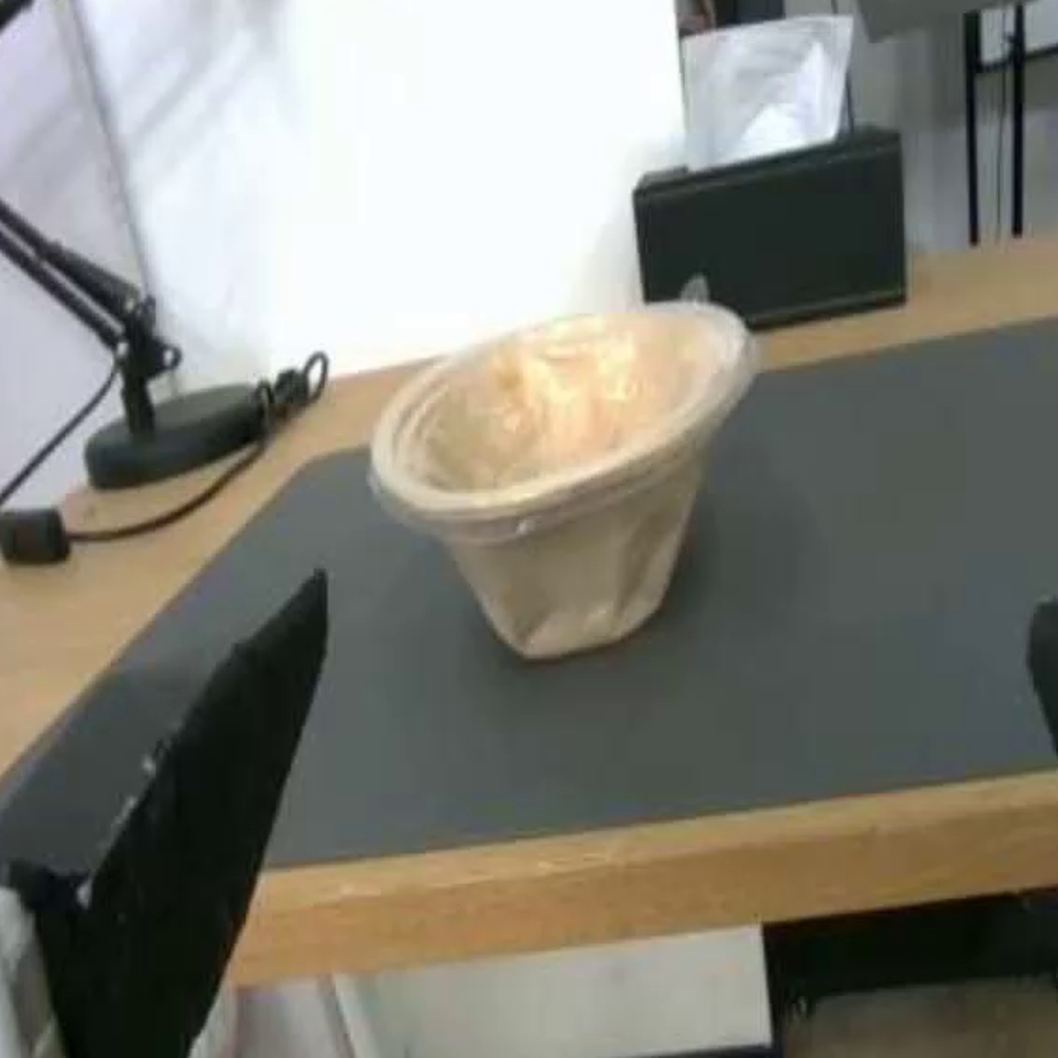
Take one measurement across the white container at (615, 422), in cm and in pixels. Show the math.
Actual size ≈ 13.9 cm
Endpoints: (456, 562), (736, 318)
Size in the image = sqrt((736 - 456)^2 + (562 - 318)^2) = 371 px
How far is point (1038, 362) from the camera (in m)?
0.512
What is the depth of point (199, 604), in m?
0.467
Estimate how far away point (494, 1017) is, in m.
1.226
